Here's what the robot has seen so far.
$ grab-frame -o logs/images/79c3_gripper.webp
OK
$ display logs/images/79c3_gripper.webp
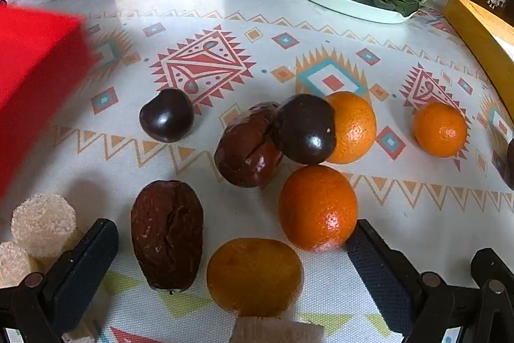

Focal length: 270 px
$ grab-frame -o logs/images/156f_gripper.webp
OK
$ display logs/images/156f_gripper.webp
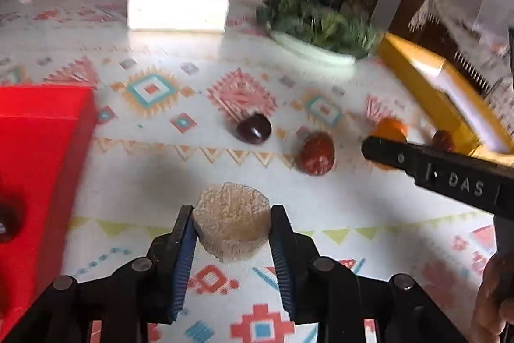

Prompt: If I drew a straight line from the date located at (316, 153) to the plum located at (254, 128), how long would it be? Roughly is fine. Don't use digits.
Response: fifty-one millimetres

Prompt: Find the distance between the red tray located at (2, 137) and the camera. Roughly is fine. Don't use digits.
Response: one hundred sixty-nine millimetres

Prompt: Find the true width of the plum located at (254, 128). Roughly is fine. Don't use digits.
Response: twenty-six millimetres

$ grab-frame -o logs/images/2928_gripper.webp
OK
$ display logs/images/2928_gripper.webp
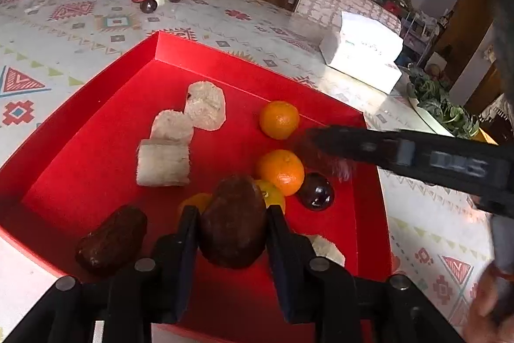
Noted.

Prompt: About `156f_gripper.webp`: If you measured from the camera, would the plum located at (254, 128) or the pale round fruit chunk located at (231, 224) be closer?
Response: the pale round fruit chunk

